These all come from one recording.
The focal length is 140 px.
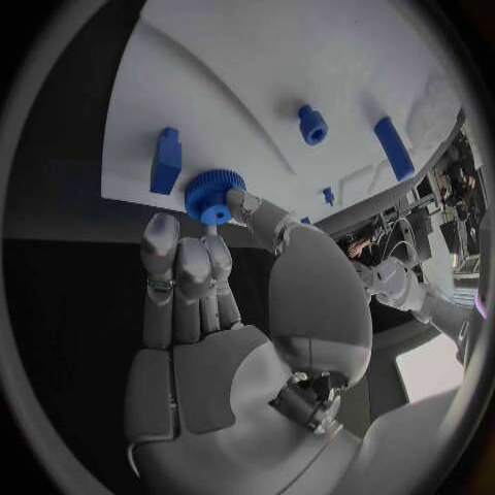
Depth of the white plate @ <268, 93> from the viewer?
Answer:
about 4.7 cm
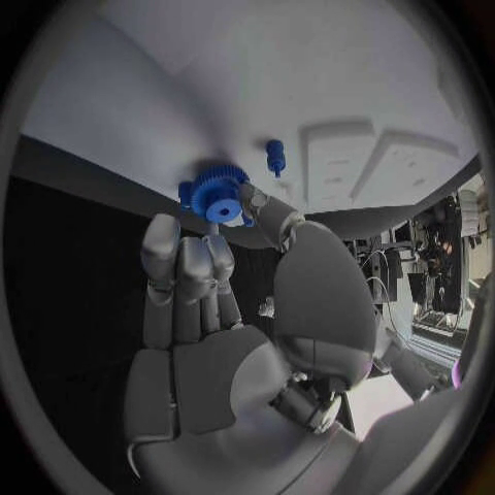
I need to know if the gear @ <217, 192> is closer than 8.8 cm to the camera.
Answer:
no
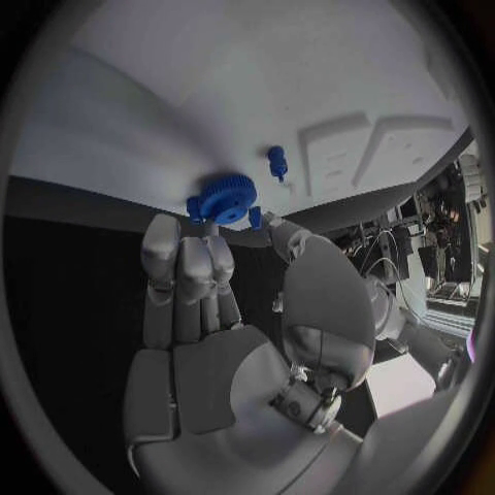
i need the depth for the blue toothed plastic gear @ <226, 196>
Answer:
about 12.5 cm
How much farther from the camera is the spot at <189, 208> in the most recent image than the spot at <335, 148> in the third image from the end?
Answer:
5.5 cm
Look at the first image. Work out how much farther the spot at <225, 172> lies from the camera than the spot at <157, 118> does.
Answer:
about 5.3 cm
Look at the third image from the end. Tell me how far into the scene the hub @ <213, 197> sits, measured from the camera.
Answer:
about 11.0 cm
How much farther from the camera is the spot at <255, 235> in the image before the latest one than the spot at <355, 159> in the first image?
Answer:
31.6 cm
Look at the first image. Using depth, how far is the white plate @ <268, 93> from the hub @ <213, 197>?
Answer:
about 7.5 cm
